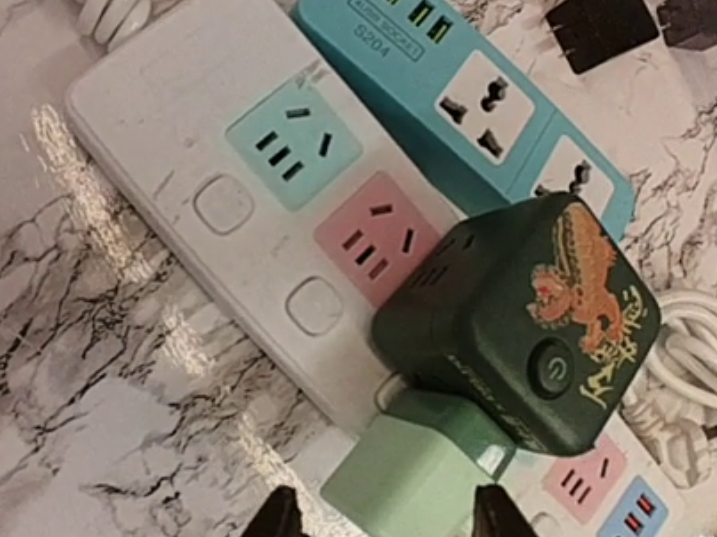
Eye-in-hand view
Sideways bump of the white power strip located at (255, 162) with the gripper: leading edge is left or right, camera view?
Left
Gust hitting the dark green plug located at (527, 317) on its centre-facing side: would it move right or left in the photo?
Right
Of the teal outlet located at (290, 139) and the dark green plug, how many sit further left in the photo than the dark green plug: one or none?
One
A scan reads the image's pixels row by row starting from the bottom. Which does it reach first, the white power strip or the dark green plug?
The dark green plug
